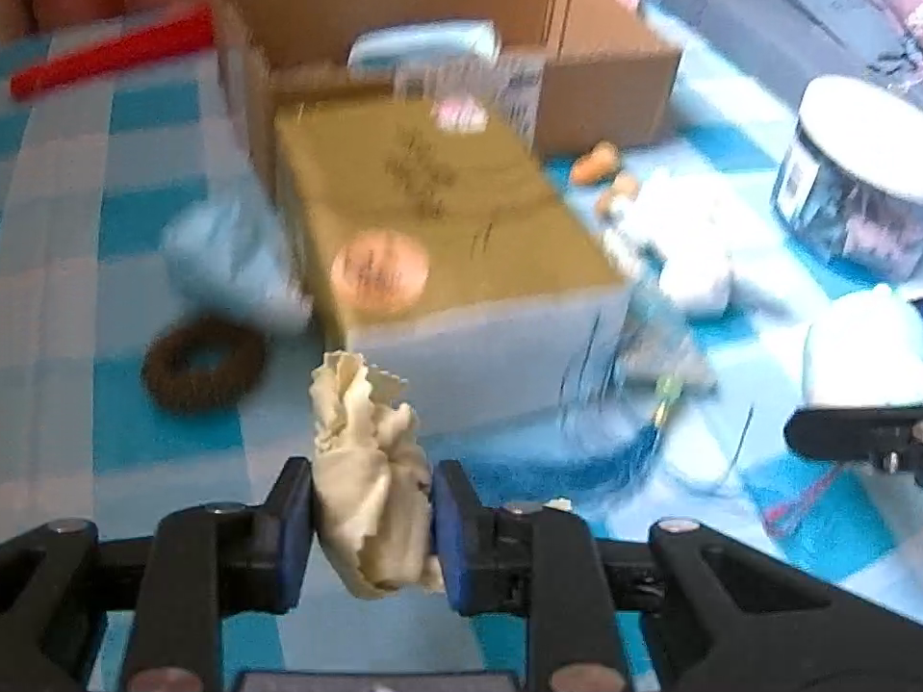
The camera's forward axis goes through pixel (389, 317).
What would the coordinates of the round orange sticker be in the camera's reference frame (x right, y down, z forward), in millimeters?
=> (2, -12, 220)
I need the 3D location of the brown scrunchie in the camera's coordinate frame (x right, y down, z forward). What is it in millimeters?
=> (-70, 26, 250)
